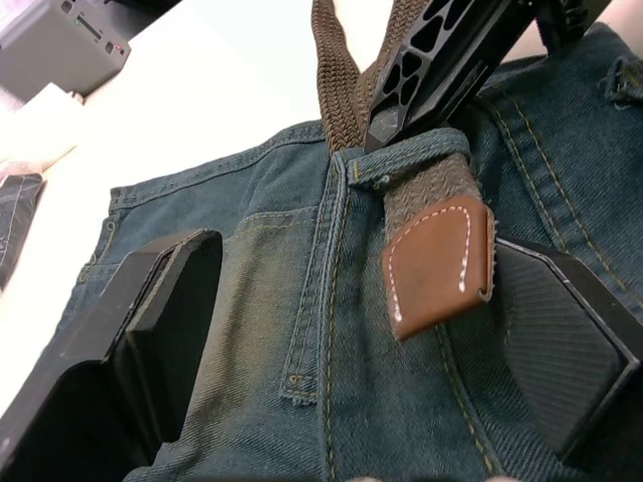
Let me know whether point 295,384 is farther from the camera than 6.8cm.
Yes
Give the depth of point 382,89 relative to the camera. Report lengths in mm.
Approximately 112mm
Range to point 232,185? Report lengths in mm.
Approximately 240mm
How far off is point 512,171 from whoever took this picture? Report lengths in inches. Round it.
Approximately 5in
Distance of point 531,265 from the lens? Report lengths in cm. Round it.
Approximately 7cm
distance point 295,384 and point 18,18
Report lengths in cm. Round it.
Approximately 58cm
